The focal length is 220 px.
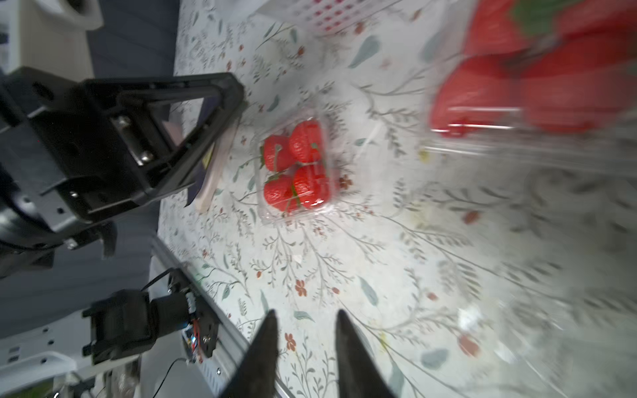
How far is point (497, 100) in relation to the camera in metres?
0.112

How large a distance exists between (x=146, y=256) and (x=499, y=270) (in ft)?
2.564

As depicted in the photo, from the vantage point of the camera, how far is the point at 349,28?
0.213 m

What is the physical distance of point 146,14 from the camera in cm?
52.7

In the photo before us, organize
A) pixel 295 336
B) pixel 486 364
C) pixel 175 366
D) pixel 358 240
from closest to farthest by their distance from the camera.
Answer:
pixel 486 364, pixel 358 240, pixel 295 336, pixel 175 366

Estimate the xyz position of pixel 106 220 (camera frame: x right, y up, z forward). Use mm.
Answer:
(-108, -12, 119)

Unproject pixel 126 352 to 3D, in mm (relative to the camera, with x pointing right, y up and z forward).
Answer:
(-262, -210, 320)

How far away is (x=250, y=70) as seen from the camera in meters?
0.321

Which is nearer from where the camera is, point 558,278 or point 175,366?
point 558,278

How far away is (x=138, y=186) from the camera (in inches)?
4.82

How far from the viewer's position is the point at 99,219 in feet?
0.374

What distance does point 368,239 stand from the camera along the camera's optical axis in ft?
0.645

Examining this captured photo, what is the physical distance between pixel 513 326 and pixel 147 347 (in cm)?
45.8

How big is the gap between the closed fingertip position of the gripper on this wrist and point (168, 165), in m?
0.114

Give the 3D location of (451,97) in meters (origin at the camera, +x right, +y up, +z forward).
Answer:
(0.080, 0.051, 0.126)

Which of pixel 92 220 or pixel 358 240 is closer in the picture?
pixel 92 220

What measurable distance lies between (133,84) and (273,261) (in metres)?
0.214

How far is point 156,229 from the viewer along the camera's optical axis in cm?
63.6

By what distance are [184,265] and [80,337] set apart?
184mm

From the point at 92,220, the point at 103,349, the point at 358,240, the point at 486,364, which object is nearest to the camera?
the point at 92,220

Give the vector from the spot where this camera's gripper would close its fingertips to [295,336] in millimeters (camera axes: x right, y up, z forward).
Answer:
(-16, -99, 159)

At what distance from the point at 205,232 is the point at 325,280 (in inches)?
10.83

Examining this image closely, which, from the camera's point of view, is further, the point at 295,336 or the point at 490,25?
the point at 295,336

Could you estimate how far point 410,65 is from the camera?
175 millimetres

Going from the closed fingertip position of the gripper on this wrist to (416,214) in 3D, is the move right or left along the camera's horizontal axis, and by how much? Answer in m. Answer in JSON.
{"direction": "right", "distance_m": 0.082}

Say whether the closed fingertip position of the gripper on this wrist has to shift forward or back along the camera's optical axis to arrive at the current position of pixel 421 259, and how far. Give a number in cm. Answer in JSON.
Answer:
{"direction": "forward", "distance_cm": 7.3}

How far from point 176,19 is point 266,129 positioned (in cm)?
51.6
